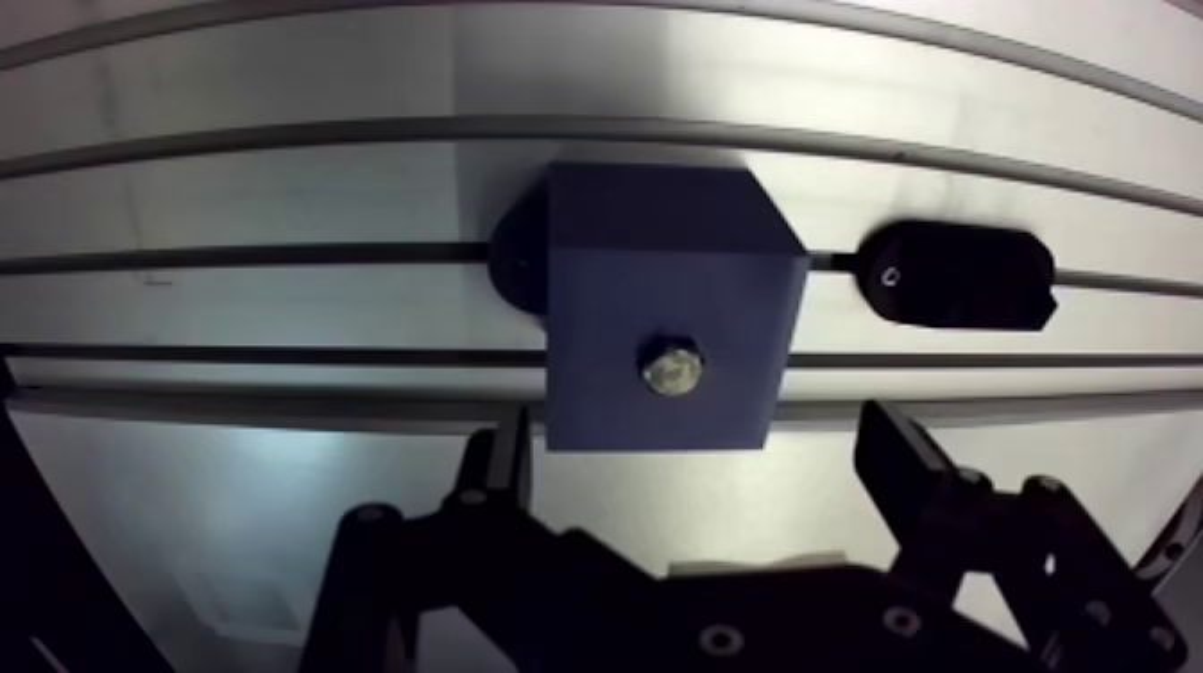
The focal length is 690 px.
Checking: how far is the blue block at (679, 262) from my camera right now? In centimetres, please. approx. 18.8 cm
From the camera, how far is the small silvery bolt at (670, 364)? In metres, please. approx. 0.202 m
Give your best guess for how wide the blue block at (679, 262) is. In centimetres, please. approx. 7.3 cm
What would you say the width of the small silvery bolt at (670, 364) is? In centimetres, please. approx. 1.9 cm
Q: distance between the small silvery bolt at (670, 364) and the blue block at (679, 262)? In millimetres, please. approx. 32 mm
